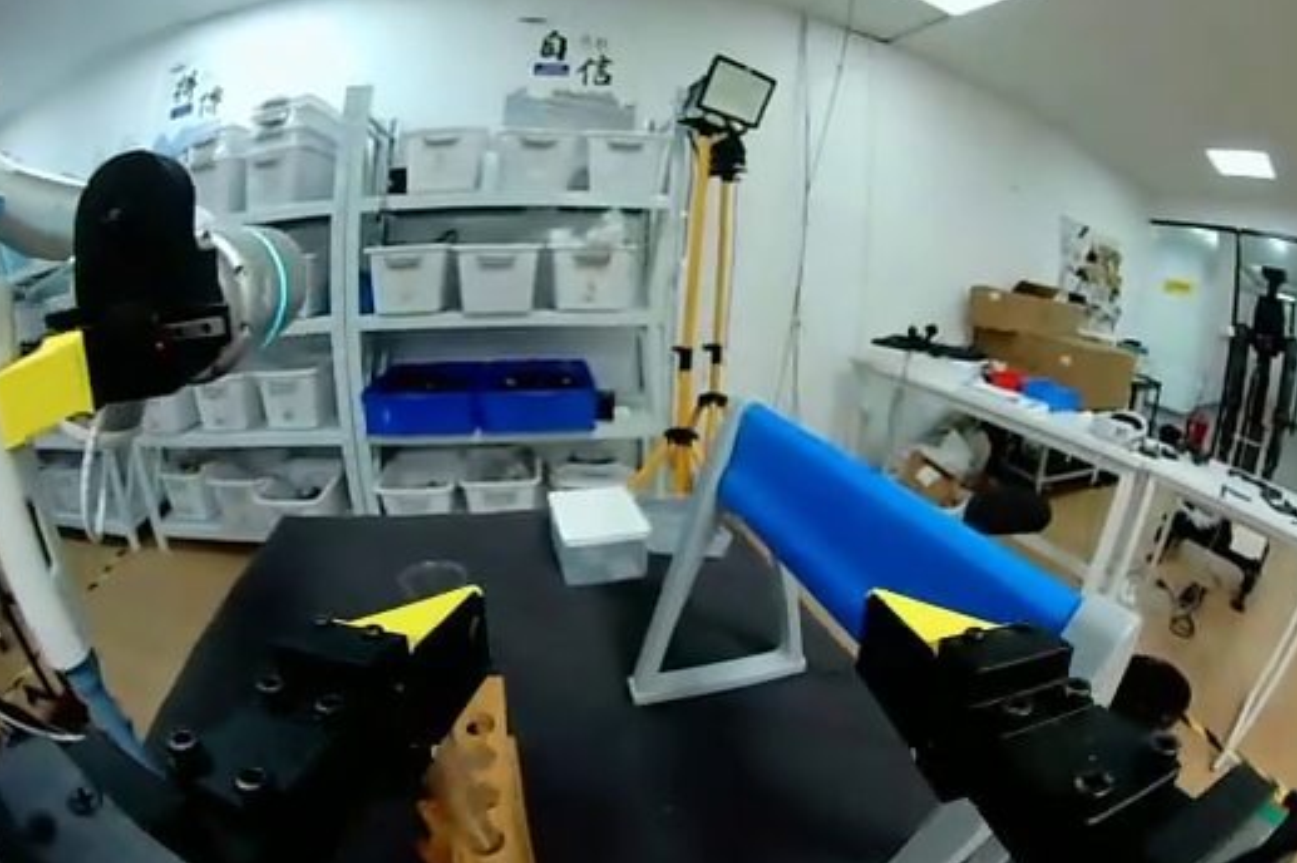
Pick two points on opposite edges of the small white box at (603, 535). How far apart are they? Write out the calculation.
Physical size ≈ 10.5 cm
Opposite edges: (555, 540), (647, 532)
Apparent size = √((647 − 555)² + (540 − 532)²) = 92 px
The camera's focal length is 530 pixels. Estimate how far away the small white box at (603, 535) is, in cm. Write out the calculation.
Depth = focal length × physical size / apparent size = 530 × 10.5 / 92 = 60.5 cm
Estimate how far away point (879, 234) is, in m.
2.681
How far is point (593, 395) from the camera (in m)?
1.833
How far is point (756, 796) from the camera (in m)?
0.312
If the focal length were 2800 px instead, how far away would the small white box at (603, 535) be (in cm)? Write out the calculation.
Depth = focal length × physical size / apparent size = 2800 × 10.5 / 92 = 319.6 cm
